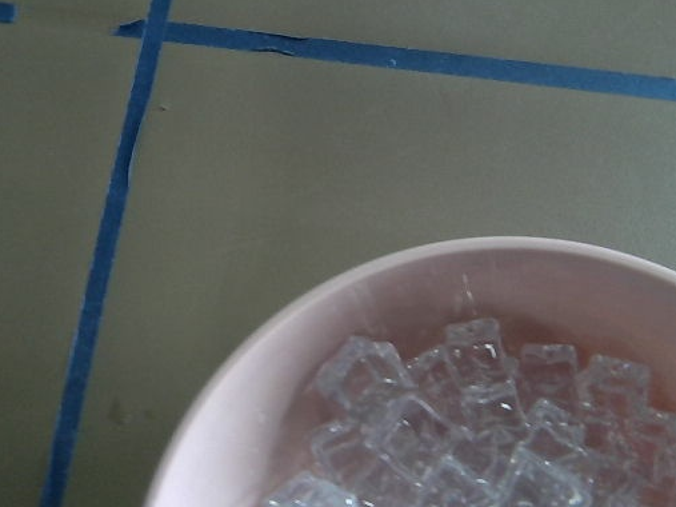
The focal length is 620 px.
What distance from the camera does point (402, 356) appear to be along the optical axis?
0.22m

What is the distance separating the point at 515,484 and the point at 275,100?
0.19 m

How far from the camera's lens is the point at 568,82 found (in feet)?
0.89

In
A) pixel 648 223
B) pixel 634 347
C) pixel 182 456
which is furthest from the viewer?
pixel 648 223

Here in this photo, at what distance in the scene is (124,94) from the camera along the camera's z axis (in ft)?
0.94

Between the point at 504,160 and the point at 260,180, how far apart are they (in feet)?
0.35

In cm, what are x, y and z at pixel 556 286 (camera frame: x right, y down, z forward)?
(6.6, 1.0, 18.6)

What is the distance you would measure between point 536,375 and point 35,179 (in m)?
0.23

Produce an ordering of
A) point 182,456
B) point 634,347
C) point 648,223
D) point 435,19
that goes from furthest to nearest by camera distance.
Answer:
point 435,19 → point 648,223 → point 634,347 → point 182,456

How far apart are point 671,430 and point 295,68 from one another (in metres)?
0.21

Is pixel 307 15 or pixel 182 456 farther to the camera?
pixel 307 15

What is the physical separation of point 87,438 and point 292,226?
0.419 feet

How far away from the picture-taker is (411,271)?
175 mm

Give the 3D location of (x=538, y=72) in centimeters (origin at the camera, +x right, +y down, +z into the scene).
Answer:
(8.9, -8.0, 27.3)

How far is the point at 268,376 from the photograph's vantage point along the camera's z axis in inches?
7.47

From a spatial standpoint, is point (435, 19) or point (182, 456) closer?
point (182, 456)

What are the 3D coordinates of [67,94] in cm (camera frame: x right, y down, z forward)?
(-12.8, -7.5, 29.0)

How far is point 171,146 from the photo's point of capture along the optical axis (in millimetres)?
282

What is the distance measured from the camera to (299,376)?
0.21 m

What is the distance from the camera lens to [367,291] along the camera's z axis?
0.18 meters

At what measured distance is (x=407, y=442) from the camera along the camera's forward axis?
21.2 cm

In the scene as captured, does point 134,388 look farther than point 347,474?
Yes

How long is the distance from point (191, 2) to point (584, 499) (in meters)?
0.27
